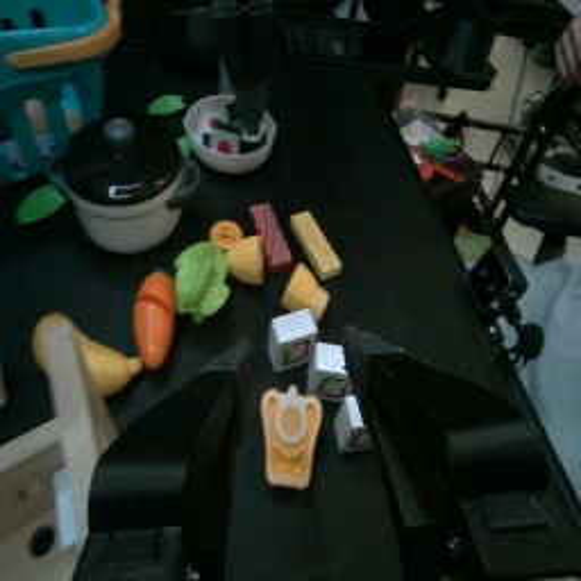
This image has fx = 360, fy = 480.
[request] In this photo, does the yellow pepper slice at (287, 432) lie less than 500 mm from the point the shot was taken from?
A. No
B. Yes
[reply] B.
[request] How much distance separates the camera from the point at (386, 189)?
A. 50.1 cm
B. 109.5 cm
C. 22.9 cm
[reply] A.
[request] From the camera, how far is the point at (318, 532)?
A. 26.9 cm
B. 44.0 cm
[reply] A.
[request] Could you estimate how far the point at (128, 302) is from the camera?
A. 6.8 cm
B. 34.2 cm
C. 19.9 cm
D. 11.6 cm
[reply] B.
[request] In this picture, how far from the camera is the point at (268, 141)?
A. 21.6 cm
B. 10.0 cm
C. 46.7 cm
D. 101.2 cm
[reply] C.
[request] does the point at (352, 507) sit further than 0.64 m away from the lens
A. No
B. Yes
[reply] A.
